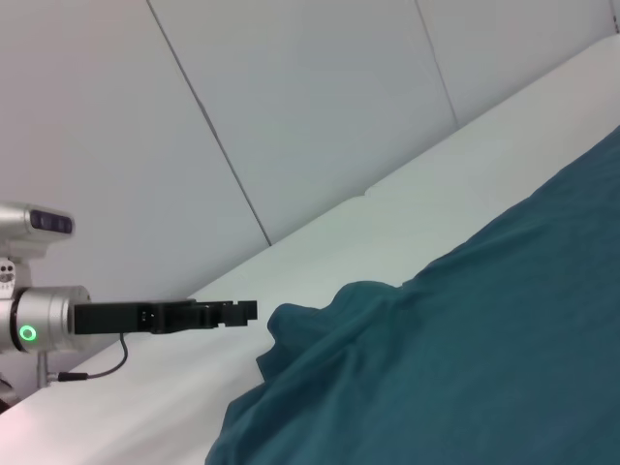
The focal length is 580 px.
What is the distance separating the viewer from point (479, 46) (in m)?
0.989

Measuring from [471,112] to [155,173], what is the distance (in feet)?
1.774

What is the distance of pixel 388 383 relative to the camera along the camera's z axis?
452 mm

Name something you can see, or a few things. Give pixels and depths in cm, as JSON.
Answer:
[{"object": "bunched sleeve", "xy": [329, 310], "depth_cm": 59.5}]

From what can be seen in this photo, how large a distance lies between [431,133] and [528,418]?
680 millimetres

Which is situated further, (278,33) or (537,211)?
(278,33)

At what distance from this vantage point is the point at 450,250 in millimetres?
616

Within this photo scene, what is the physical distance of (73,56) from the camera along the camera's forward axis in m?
0.738

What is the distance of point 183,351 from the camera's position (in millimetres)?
683

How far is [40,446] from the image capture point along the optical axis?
625 mm

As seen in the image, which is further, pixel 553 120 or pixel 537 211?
pixel 553 120

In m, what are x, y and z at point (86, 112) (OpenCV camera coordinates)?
(-0.293, -0.156, 0.758)

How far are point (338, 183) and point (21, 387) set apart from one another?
52.9 centimetres

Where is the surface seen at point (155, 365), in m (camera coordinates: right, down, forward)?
(-0.184, 0.151, 0.681)

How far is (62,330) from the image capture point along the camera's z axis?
1.458 ft

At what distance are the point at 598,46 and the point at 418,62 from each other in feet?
1.212

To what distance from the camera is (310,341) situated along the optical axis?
55.1 centimetres
